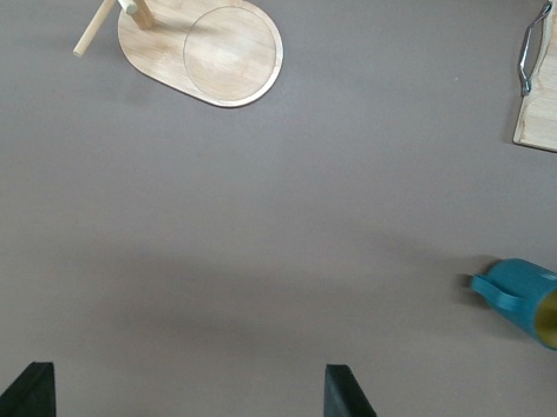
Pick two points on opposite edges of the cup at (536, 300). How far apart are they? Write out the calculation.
Real span ≈ 7.4 cm
Endpoints: (524, 331), (549, 270)
Span in pixels = √((549 − 524)² + (331 − 270)²) = 66 px
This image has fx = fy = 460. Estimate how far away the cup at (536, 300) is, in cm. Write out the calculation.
Depth = focal length × real span / span in pixels = 460 × 7.4 / 66 = 51.6 cm
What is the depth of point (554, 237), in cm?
59.8
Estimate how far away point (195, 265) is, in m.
0.619
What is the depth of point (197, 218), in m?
0.613
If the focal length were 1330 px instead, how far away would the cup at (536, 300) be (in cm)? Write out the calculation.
Depth = focal length × real span / span in pixels = 1330 × 7.4 / 66 = 149.1 cm
